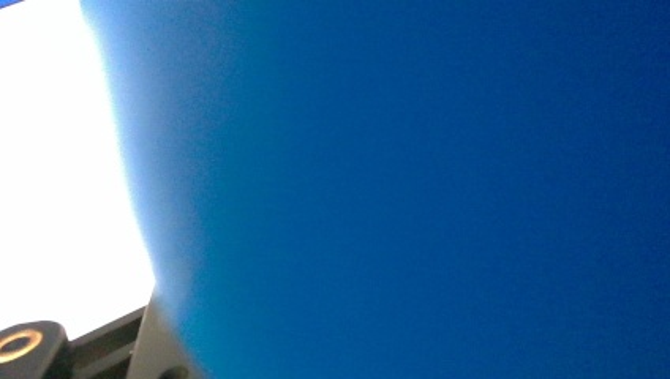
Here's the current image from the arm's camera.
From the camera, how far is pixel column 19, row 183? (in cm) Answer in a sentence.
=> The estimated depth of pixel column 19, row 183 from the camera is 19.3 cm.
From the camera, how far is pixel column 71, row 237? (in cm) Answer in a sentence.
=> The estimated depth of pixel column 71, row 237 from the camera is 17.4 cm.
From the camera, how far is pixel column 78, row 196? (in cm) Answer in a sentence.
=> The estimated depth of pixel column 78, row 196 from the camera is 18.8 cm.
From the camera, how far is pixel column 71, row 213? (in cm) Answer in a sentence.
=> The estimated depth of pixel column 71, row 213 from the camera is 18.2 cm.
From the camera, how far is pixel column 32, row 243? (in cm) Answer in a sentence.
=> The estimated depth of pixel column 32, row 243 from the camera is 17.1 cm.
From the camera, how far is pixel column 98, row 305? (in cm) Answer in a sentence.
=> The estimated depth of pixel column 98, row 305 from the camera is 15.4 cm.
